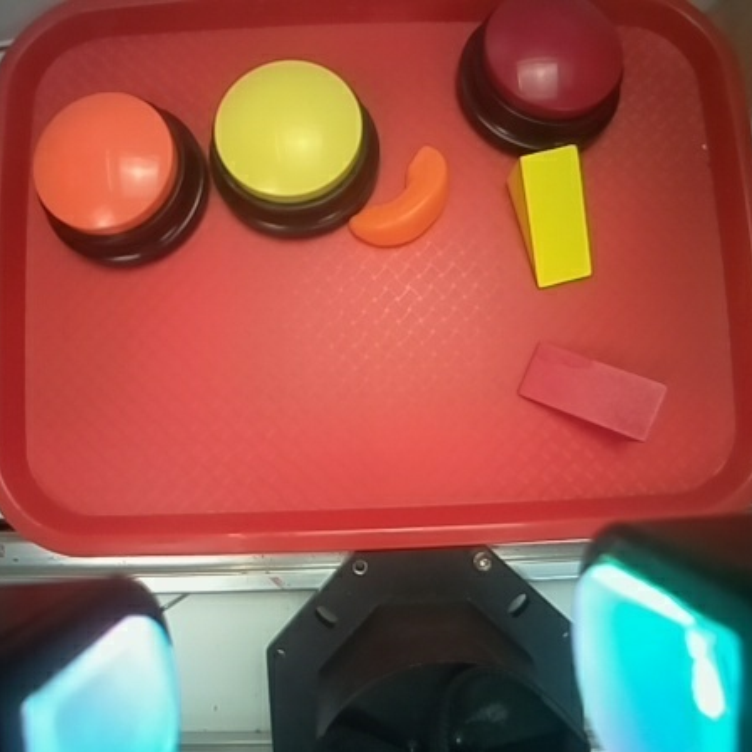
Q1. How long is it, the yellow wedge at <553, 214>?
A1. 7.1cm

Q2. Edge to edge, how wide is the small red wedge block at <591, 390>?
A2. 3.3cm

Q3. Find the distance between the red tray at <291, 437> and the dark-red domed button at <546, 61>.
A3. 23.9cm

Q4. What would you say the width of the yellow wedge at <553, 214> is?
A4. 3.6cm

Q5. The small red wedge block at <591, 390>: how long?
A5. 7.2cm

